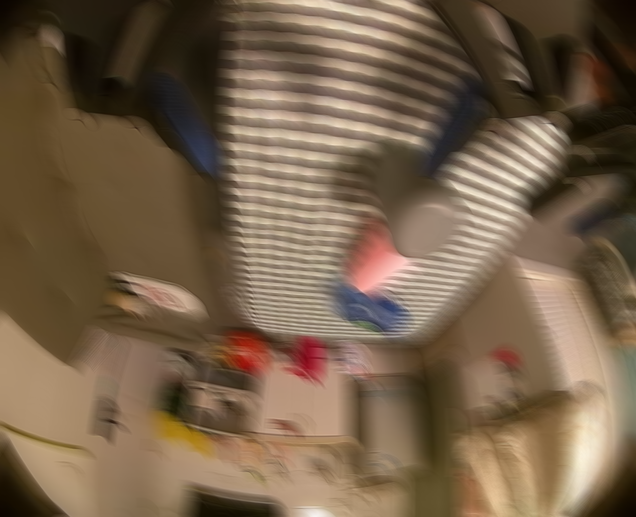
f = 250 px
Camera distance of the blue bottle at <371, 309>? Approximately 32.9 centimeters
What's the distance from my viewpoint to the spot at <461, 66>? Approximately 15.0 centimeters
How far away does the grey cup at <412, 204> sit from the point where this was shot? Approximately 16.0 centimeters
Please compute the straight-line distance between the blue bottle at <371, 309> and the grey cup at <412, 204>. Approximately 20.5 centimeters
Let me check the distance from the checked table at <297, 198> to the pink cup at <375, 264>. Approximately 11.5 centimeters
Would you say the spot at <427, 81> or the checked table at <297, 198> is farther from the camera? The checked table at <297, 198>
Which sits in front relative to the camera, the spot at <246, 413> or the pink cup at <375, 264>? The pink cup at <375, 264>
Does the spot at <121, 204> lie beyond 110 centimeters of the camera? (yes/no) No
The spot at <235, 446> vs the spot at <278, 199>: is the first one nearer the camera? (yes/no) No
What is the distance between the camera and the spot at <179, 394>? Approximately 143.9 centimeters
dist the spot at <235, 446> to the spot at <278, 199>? Approximately 191.6 centimeters
